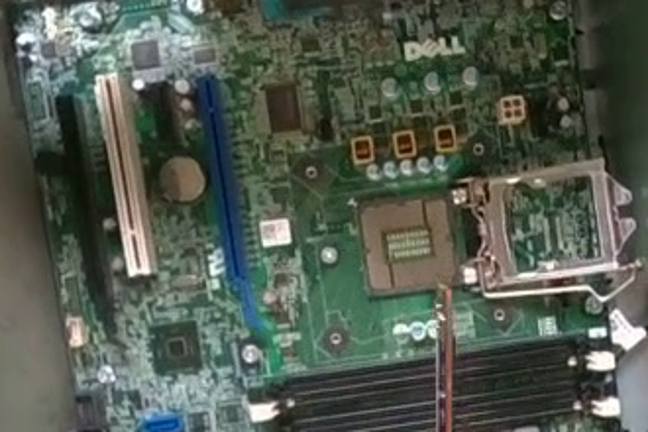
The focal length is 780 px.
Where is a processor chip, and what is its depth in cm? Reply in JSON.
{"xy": [409, 240], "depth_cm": 34.9}
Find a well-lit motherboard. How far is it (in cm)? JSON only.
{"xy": [268, 185], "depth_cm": 34.7}
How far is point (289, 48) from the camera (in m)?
0.34
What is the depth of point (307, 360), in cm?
35.4
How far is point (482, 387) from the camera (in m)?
0.35
